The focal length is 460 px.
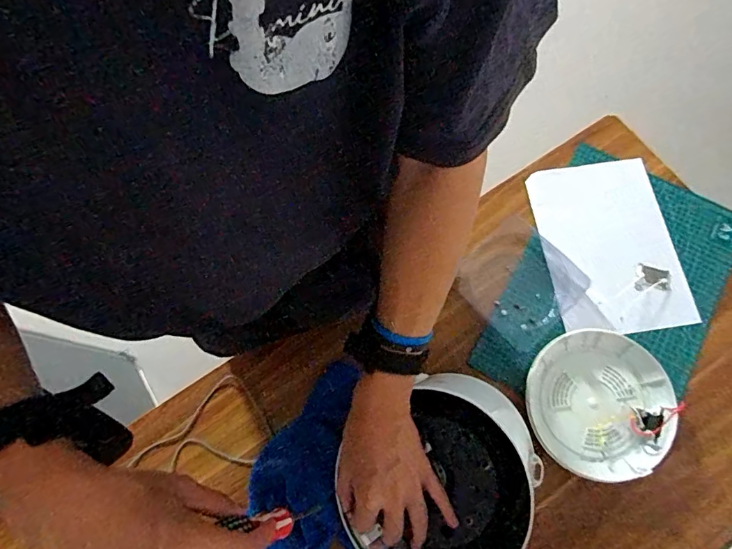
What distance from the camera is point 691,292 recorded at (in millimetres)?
699

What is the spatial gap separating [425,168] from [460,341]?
0.38 meters

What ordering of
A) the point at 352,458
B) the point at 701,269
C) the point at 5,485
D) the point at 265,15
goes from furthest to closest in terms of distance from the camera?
the point at 701,269 > the point at 352,458 > the point at 5,485 > the point at 265,15

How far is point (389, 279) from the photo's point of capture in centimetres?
40.5

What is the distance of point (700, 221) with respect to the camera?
0.73 m

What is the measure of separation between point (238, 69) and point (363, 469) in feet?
1.21

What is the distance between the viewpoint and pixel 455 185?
350 mm

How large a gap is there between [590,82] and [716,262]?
2.998 ft

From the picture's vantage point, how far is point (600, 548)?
0.62 meters

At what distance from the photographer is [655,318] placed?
0.68m

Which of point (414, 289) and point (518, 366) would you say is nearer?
point (414, 289)

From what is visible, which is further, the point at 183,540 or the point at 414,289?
the point at 414,289

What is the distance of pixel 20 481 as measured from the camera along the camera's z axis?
1.012 ft

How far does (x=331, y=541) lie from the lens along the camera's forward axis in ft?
1.98

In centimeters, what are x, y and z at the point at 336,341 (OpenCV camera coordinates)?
(-3.9, 9.4, 64.2)

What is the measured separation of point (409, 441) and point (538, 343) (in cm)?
32.2

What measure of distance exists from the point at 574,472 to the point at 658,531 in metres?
0.15

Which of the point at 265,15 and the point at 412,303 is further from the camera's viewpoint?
the point at 412,303

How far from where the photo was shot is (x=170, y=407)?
2.295 feet

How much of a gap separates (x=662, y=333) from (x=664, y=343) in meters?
0.01

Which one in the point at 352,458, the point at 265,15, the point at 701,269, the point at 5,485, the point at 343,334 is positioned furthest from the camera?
the point at 701,269

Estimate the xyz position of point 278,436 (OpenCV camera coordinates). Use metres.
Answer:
(-0.121, 0.225, 0.644)

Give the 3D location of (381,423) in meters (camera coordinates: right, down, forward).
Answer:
(0.016, 0.146, 0.449)
